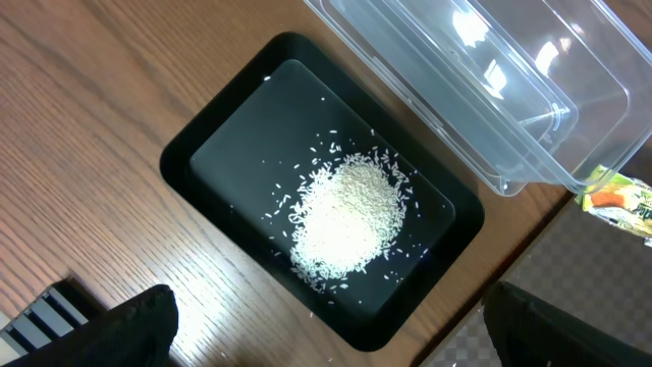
the black tray at pixel (292, 98) camera depth - 13.7 inches
the black tray at pixel (292, 98) actual length - 11.6 inches
Euclidean distance the black tray at pixel (292, 98) to the snack wrapper at pixel (618, 203) - 14.7 inches
